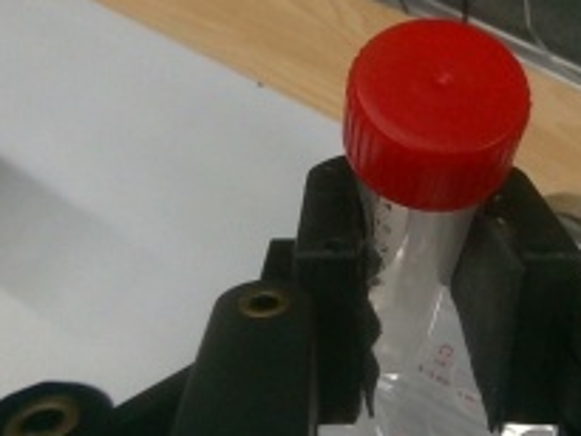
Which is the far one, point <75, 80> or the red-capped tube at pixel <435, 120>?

point <75, 80>

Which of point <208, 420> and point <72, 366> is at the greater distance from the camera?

point <72, 366>

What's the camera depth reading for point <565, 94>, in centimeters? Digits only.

29.4

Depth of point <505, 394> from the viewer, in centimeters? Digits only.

7.9

